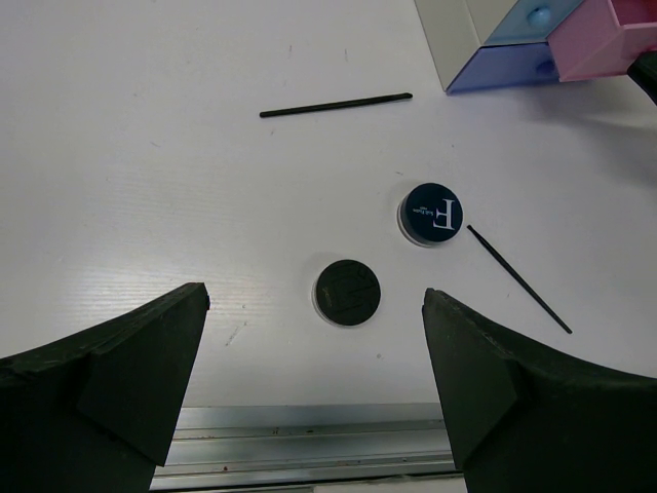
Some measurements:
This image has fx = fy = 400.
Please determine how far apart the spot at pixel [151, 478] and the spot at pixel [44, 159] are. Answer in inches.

Just about 14.7 inches.

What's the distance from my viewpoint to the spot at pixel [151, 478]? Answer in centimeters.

Looks like 10.8 centimeters.

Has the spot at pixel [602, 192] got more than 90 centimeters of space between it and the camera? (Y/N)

N

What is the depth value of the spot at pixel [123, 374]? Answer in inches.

3.6 inches or so.

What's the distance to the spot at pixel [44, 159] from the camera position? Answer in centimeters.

The camera is 37.3 centimeters from the spot at pixel [44, 159].

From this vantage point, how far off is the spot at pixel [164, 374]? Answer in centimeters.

It's 11.5 centimeters away.

